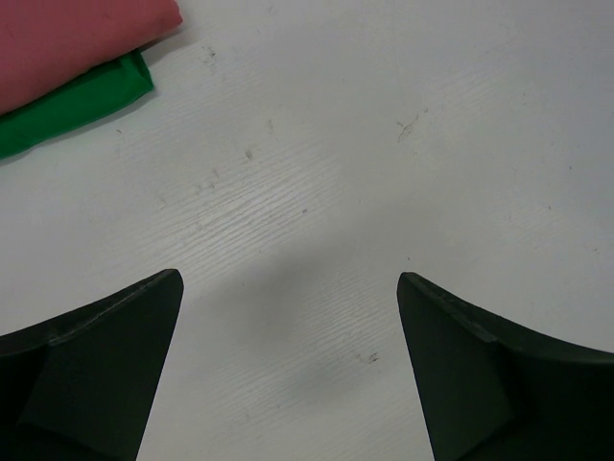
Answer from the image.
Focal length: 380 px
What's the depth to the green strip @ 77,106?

269 millimeters

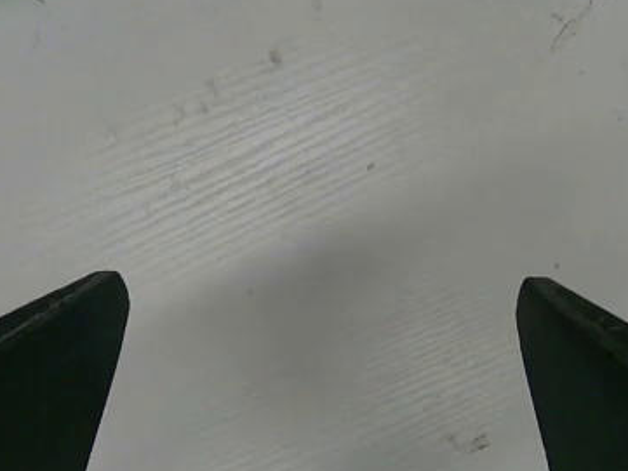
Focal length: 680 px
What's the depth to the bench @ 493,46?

292 millimeters

